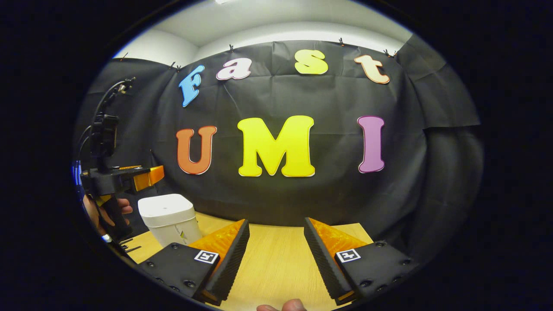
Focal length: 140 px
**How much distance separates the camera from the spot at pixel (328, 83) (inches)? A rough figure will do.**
Approximately 23 inches.

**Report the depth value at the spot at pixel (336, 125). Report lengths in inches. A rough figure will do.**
Approximately 23 inches.

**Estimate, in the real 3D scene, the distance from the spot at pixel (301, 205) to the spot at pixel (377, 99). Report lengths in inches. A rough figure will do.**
Approximately 30 inches.

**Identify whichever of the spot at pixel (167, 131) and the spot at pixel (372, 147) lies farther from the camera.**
The spot at pixel (167, 131).

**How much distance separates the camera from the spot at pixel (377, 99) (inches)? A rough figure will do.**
Approximately 21 inches.

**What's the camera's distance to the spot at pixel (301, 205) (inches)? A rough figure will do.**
Approximately 25 inches.

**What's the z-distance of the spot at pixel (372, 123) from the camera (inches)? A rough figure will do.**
Approximately 21 inches.

